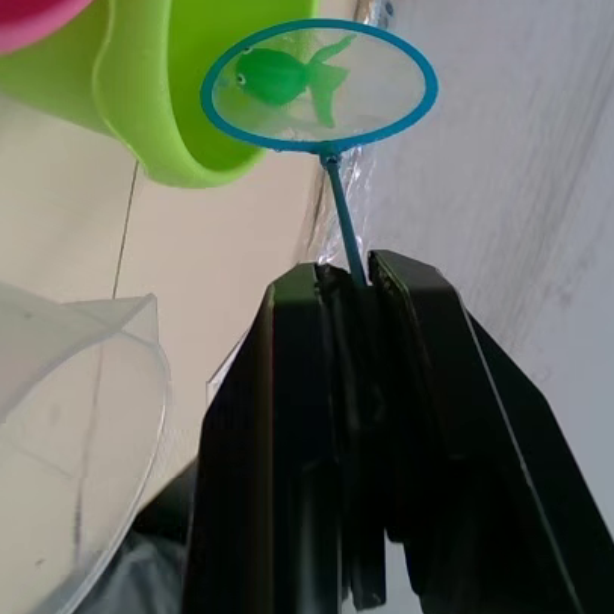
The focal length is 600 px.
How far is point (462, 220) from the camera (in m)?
0.649
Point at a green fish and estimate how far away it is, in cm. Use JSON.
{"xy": [269, 74], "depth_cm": 18.7}
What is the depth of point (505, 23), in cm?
58.3
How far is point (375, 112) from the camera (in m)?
0.184
